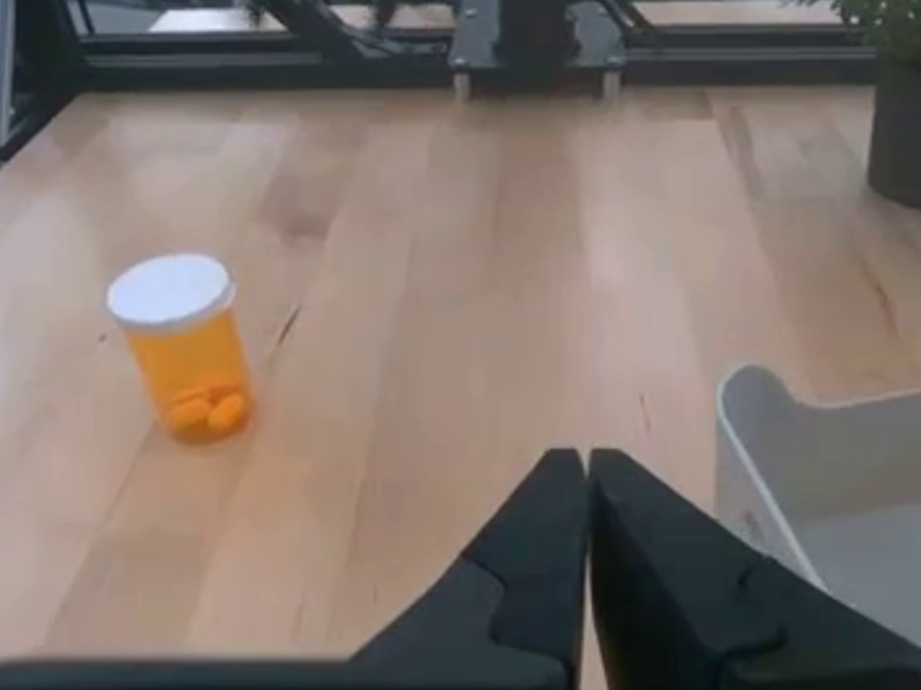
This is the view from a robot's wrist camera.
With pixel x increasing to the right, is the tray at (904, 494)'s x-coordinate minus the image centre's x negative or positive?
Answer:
Positive.
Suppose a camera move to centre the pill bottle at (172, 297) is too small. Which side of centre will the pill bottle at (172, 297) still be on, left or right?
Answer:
Left.
